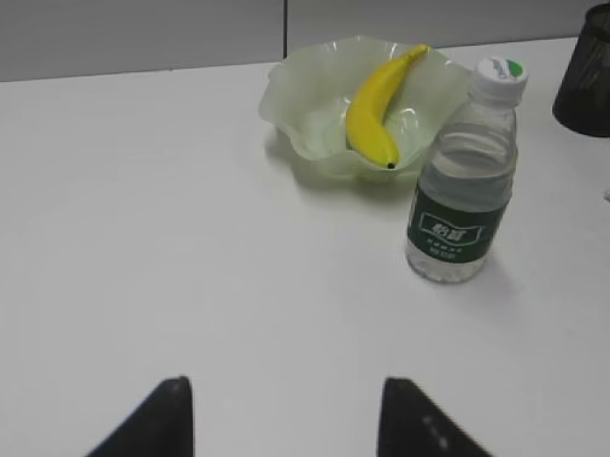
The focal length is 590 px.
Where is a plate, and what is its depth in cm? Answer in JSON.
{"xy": [301, 95], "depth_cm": 60.5}
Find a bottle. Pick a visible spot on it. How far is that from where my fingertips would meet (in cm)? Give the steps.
Where the fingertips would meet: pixel (282, 418), depth ≈ 12.0 cm
Bottle: pixel (464, 193), depth ≈ 39.9 cm
Forward = object depth - fingertip depth = 39.9 - 12.0 = 27.9 cm
Right of the fingertips ≈ 12.8 cm
Down from the fingertips ≈ -7.8 cm
Straight-line distance = √(forward² + right² + down²) = √(27.9² + 12.8² + (-7.8)²) = 31.7 cm
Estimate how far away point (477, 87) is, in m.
0.36
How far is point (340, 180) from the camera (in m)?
0.55
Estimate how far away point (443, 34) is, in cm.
71.6
